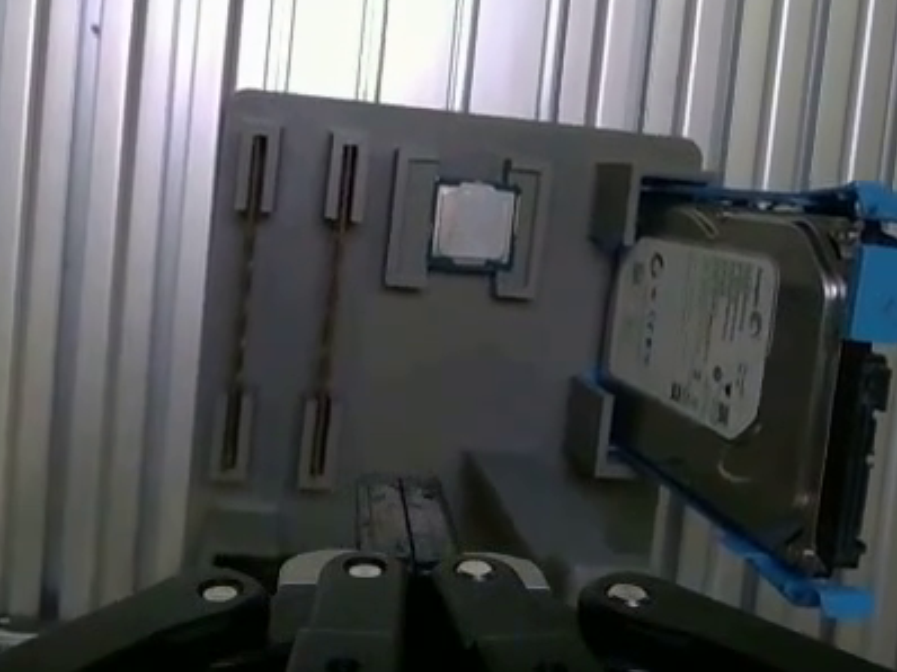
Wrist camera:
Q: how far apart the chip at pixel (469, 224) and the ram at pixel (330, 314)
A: Approx. 2.7 inches
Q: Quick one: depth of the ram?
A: Approx. 14.7 inches
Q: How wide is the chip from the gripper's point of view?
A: Approx. 1.3 inches
